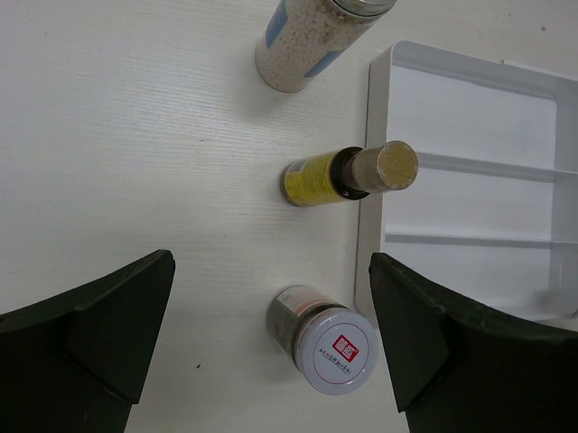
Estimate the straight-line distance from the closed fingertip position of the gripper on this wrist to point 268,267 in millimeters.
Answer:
183

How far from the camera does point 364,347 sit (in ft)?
0.837

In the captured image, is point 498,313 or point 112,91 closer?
point 498,313

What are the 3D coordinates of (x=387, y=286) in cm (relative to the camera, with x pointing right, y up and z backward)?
(3.7, -2.3, -12.4)

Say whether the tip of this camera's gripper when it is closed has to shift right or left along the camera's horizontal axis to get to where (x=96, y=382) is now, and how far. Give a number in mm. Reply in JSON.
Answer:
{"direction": "left", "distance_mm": 42}

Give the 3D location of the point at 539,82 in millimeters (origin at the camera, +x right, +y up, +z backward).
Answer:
(293, 157, -399)

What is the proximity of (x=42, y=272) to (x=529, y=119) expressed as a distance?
530 millimetres

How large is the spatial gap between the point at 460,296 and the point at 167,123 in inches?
10.71

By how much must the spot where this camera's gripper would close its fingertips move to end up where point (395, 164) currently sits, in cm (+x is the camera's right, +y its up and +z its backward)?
(6.7, 4.7, -4.5)

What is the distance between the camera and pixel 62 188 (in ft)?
0.912

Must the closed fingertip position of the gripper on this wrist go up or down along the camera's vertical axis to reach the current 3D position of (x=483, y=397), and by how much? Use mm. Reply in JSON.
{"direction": "down", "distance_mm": 17}

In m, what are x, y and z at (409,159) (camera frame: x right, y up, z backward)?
(0.071, 0.034, -0.197)

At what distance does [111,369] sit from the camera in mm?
98

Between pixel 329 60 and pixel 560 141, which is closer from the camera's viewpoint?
pixel 329 60

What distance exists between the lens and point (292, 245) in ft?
1.105

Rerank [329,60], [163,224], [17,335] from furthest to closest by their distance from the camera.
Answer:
[163,224], [329,60], [17,335]

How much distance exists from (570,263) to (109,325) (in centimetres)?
49.8

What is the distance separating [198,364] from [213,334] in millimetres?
30

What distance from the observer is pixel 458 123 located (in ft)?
1.273

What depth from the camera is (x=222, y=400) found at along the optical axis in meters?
0.320

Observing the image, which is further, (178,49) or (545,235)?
(545,235)

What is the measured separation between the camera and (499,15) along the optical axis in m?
0.408

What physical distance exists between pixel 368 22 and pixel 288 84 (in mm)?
110

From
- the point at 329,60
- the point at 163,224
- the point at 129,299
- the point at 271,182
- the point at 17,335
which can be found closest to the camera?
the point at 17,335

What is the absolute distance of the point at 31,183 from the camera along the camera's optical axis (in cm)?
27.2

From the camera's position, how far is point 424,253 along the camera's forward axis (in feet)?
1.238

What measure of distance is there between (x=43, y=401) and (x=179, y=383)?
26.3cm
